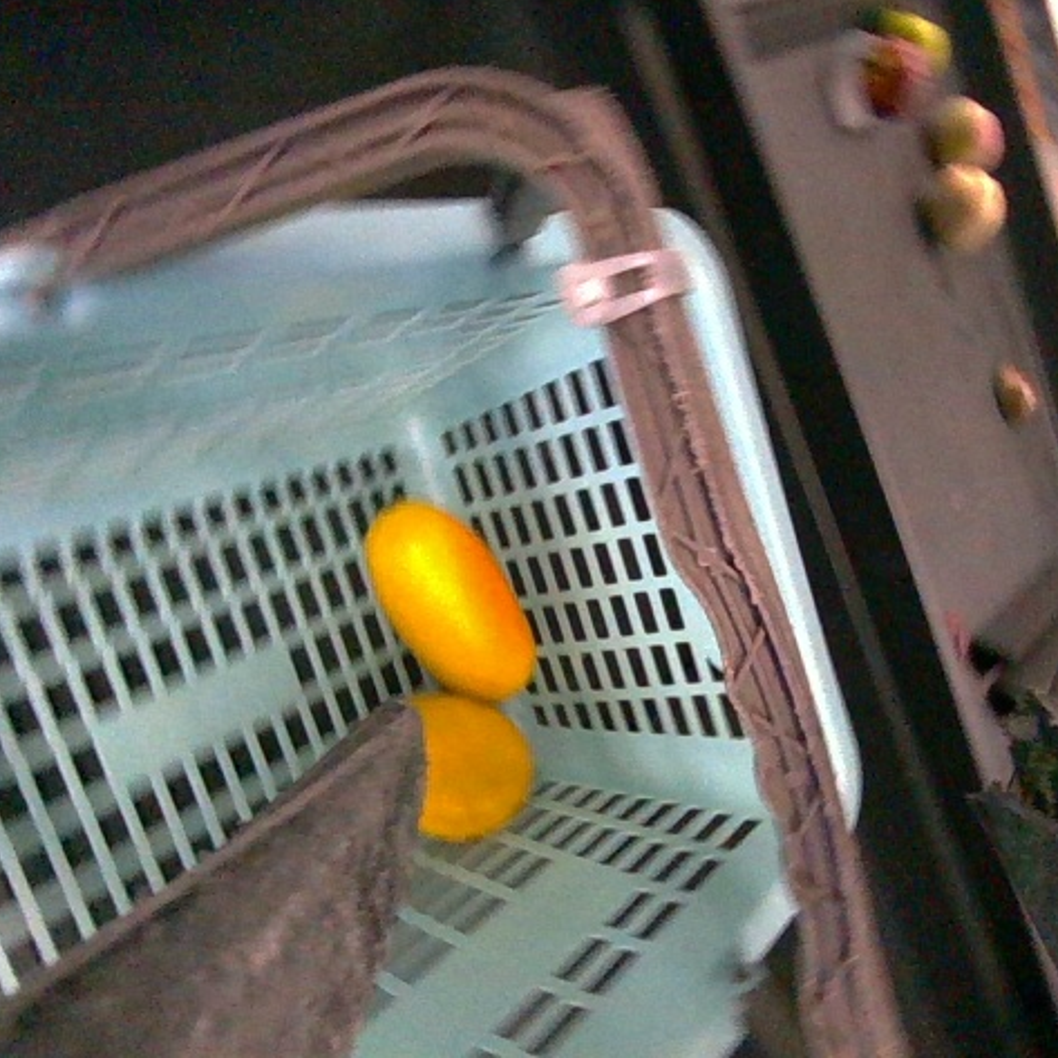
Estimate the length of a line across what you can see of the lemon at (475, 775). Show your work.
Physical size ≈ 6.5 cm
Opposite edges: (472, 701), (479, 837)
Size in the image = √((479 - 472)² + (837 - 701)²) = 136 px
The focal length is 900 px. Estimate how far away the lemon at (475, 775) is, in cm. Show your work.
Depth = focal length × physical size / size in the image = 900 × 6.5 / 136 = 43.0 cm
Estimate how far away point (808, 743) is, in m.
0.189
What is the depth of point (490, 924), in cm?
36.3
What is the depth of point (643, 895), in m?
0.354
